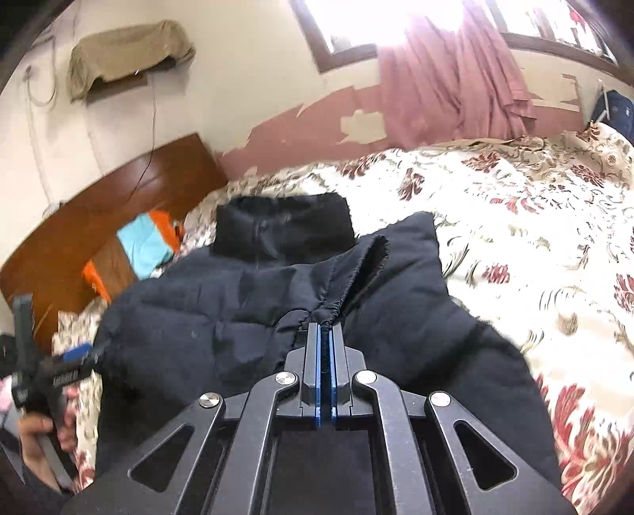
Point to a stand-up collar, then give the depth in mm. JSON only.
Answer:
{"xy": [283, 228], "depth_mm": 389}

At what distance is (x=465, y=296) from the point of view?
20.9 cm

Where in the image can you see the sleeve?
[357, 262]

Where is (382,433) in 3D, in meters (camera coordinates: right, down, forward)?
(0.017, 0.044, 0.052)

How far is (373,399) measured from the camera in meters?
0.07

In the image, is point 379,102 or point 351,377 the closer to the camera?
point 351,377

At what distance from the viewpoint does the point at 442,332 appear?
0.553 feet

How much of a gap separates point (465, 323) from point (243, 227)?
0.35 meters

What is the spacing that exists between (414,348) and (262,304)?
16.0cm

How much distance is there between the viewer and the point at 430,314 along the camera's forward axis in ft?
0.62

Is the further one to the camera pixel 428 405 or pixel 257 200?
pixel 257 200

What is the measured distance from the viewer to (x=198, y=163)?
1243 mm

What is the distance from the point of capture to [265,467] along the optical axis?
44 mm

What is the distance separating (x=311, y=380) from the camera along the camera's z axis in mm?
77

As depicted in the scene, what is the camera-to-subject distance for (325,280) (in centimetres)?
27.7

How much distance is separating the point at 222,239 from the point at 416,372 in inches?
14.07

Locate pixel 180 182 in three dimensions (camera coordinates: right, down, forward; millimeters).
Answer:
(-764, -474, 1143)

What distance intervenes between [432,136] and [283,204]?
2.539 ft

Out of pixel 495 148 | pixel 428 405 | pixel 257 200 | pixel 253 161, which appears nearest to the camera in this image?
pixel 428 405
